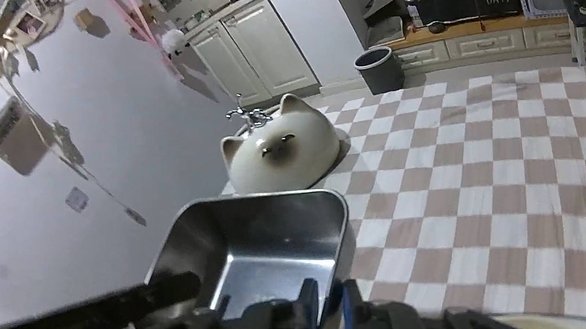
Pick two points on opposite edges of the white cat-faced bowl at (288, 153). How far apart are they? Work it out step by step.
True span: about 16.8 cm
Edge pixels: (233, 186), (327, 119)
Span in the image = sqrt((327 - 233)^2 + (186 - 119)^2) = 115 px
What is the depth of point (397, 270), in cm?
34.4
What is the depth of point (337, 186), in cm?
47.3
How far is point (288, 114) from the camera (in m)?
0.464
